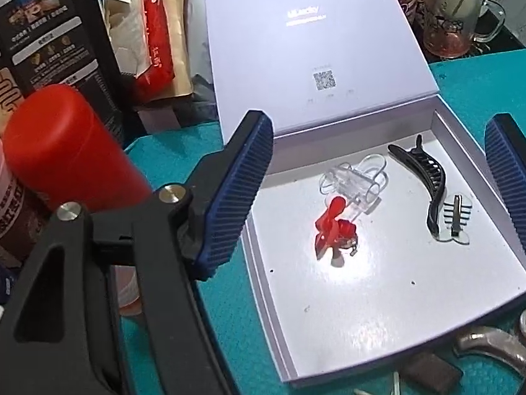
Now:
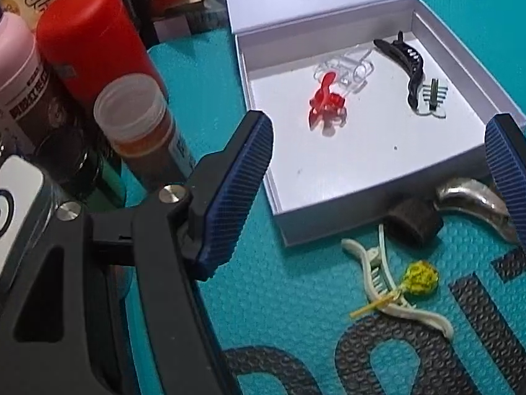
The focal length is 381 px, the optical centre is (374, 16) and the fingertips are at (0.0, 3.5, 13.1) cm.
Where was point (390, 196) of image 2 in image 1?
[407, 354]
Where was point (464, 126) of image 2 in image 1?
[491, 256]
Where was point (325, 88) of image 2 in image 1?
[333, 215]
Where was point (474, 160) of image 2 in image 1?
[502, 312]
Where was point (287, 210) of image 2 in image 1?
[296, 378]
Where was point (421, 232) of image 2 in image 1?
[439, 387]
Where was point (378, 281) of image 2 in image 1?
out of view
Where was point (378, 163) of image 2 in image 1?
[394, 302]
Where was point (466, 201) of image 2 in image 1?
[489, 349]
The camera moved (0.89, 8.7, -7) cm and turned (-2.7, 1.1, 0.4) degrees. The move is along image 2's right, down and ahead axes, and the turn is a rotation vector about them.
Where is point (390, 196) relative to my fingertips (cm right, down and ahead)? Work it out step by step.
In image 1: (407, 354)
Lens distortion: too large to triangulate
Depth by eye ≈ 26.8 cm
Right of the camera ≈ 1.2 cm
Down from the camera ≈ 13.7 cm
Offset = (right, down, depth) - fingertips = (1.2, 13.7, 26.8) - (0.0, 3.5, 13.1) = (1.2, 10.2, 13.7) cm
If I closed now, would that point be between the fingertips? no
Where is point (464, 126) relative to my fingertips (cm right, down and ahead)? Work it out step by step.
In image 1: (491, 256)
Lens distortion: too large to triangulate
Depth by eye ≈ 36.2 cm
Right of the camera ≈ 9.0 cm
Down from the camera ≈ 11.0 cm
Offset = (right, down, depth) - fingertips = (9.0, 11.0, 36.2) - (0.0, 3.5, 13.1) = (9.0, 7.5, 23.1) cm
If I closed now, would that point be between the fingertips? no
